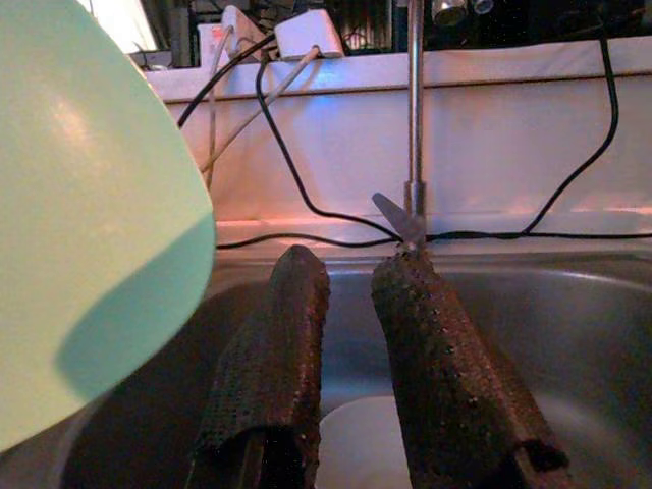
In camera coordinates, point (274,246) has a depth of 55.1 centimeters.
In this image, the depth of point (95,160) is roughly 21.1 centimeters.
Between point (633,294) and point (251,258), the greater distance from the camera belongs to point (251,258).
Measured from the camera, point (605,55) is 43.9 centimeters away.
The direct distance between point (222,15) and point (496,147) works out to 39.8 centimeters.
